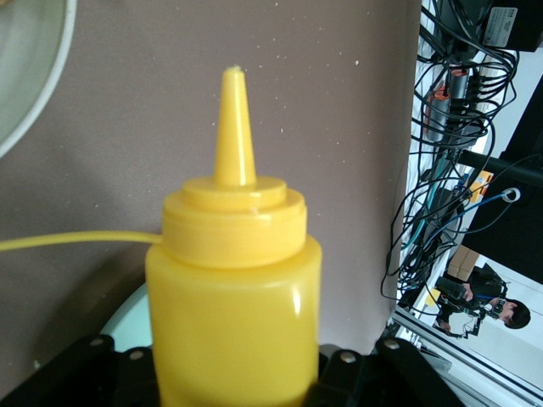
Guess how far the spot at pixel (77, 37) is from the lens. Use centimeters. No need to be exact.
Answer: 16 cm.
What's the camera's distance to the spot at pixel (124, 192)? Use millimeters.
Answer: 204 mm.
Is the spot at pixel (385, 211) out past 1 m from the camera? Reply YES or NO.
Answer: NO.
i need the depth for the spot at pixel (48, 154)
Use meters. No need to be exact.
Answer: 0.17 m.
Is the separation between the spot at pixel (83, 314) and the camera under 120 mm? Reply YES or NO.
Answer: NO.
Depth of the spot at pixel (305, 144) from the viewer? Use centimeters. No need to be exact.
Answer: 33 cm.
